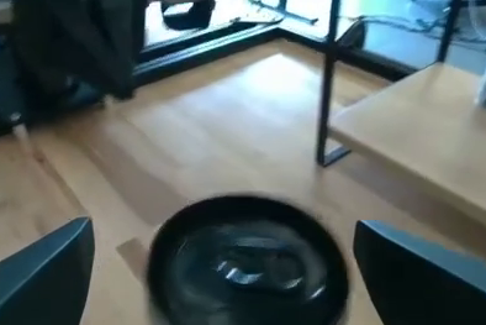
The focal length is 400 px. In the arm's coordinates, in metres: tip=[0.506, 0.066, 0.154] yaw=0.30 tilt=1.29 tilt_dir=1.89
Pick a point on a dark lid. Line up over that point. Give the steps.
Dark lid: at (247, 272)
Where the gripper would land: (235, 242)
Offset right in the picture ≈ 0.002 m
Offset up in the picture ≈ -0.010 m
Picture right, in the arm's axes = (cos(yaw), sin(yaw)) = (cos(0.30), sin(0.30)) = (0.955, 0.296)
Picture up, in the arm's axes = (-sin(yaw), cos(yaw)) = (-0.296, 0.955)
Move = offset right × picture right + offset up × picture up = 0.002 × (0.955, 0.296) + (-0.010) × (-0.296, 0.955) = (0.005, -0.009) m
New position = tip + move = (0.506, 0.066) + (0.005, -0.009) = (0.511, 0.057) m
Length of the move = √(0.005² + (-0.009)²) = 0.010 m
Lined up to begin with (within 0.02 m)? 0.010 < 0.02, so yes
